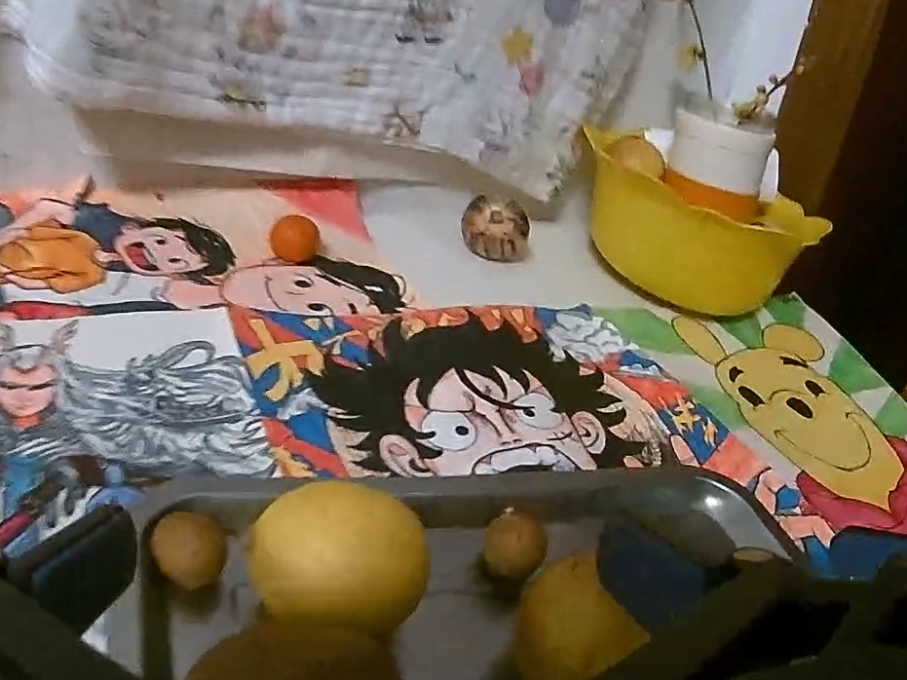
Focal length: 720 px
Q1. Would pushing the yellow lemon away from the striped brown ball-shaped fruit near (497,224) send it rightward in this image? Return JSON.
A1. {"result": "no"}

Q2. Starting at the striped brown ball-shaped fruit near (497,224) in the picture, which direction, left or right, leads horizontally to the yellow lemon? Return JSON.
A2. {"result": "left"}

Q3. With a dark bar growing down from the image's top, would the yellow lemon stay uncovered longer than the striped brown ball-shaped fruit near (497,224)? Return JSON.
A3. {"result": "yes"}

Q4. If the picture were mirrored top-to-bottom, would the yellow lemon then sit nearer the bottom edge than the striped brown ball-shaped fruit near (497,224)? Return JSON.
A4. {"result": "no"}

